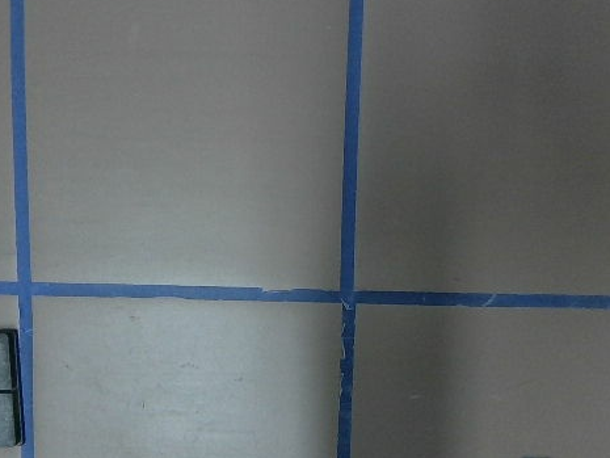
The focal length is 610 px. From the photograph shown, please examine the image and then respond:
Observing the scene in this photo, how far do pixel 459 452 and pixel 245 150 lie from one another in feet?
0.904

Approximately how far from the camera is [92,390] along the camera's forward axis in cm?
44.7

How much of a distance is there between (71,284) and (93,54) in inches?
6.55

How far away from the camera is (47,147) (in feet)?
1.426

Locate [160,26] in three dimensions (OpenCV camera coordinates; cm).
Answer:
(-10.2, -14.2, 43.0)

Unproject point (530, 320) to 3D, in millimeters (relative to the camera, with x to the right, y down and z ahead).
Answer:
(165, 68, 449)

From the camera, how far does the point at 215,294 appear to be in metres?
0.443

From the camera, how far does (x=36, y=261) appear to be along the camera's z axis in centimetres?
44.0

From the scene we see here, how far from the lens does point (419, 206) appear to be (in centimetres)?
44.2

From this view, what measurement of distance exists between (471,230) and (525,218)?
0.039 metres

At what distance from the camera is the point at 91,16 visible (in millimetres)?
429

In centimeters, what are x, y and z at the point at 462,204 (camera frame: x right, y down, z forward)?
(11.3, -1.8, 44.2)

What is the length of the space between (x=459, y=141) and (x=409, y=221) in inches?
2.62

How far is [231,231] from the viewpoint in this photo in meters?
0.441

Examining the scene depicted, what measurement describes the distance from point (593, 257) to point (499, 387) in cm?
11.7

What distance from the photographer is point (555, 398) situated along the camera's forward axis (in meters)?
0.453

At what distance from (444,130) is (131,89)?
0.736ft

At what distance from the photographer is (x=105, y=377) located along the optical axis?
44.6 cm
